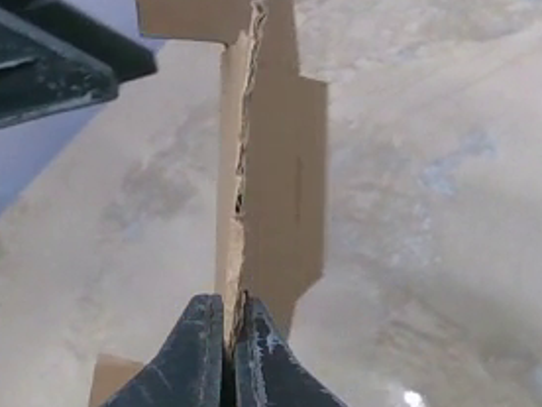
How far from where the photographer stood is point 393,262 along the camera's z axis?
0.498 meters

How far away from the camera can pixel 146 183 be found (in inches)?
25.55

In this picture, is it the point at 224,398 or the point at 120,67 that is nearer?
the point at 224,398

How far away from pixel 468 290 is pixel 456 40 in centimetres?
21.0

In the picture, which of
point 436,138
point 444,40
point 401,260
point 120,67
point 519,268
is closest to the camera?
point 120,67

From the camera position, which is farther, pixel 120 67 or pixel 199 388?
pixel 120 67

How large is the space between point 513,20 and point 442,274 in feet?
0.687

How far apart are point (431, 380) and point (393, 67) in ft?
0.835

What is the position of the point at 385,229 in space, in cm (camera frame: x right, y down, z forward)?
(7.5, 1.7, 51.5)

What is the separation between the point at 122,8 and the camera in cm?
74.2

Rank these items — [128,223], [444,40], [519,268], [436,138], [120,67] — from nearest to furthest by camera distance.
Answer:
[120,67] → [519,268] → [436,138] → [444,40] → [128,223]

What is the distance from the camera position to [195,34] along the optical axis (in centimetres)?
21.2

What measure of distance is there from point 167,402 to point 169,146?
58.0 centimetres

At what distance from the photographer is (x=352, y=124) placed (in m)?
0.581

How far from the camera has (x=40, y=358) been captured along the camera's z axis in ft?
1.929

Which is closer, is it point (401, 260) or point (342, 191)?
point (401, 260)

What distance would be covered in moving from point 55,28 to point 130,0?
1.185 ft

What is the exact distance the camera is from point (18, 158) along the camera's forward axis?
0.732 m

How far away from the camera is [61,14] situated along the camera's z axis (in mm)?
402

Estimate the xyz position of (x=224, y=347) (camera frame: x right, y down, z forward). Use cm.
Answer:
(-0.7, 2.1, 11.5)

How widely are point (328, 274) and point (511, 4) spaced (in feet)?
0.807

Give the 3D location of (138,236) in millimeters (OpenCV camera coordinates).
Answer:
(-107, 27, 617)

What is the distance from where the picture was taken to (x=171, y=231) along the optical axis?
604mm
